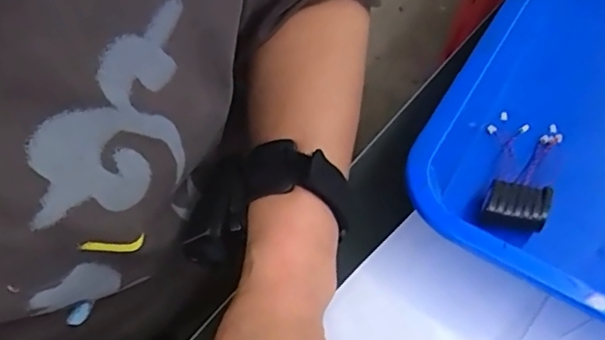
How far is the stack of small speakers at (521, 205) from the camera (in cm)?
32.4
